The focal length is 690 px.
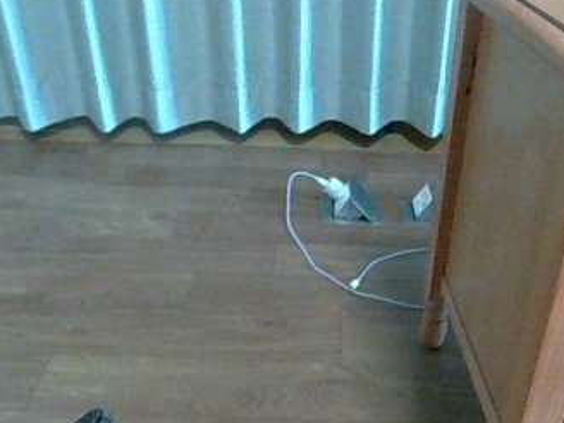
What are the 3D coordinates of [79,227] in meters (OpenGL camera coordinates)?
(-0.369, -0.033, -1.293)

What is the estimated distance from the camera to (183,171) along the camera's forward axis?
1.526 metres

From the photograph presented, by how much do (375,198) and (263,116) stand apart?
0.393 m

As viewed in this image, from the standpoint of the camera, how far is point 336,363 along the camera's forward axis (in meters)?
0.939

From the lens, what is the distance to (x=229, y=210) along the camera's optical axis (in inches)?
53.43

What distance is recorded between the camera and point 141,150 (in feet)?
5.332

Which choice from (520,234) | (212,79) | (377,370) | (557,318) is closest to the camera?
(557,318)

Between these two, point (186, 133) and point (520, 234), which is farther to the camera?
point (186, 133)

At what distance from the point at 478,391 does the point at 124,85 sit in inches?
46.31

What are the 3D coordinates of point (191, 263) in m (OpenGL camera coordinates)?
(-0.152, -0.091, -1.178)

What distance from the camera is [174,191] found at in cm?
142.9

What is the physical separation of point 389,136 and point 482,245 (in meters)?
1.032

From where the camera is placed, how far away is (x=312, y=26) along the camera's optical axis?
154.6 centimetres

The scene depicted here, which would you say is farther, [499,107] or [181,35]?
[181,35]

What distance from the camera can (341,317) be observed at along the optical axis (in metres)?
1.035

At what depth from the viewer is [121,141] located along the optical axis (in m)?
1.679

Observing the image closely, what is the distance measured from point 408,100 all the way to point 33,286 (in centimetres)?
94.7

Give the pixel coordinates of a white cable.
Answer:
(313, 265)
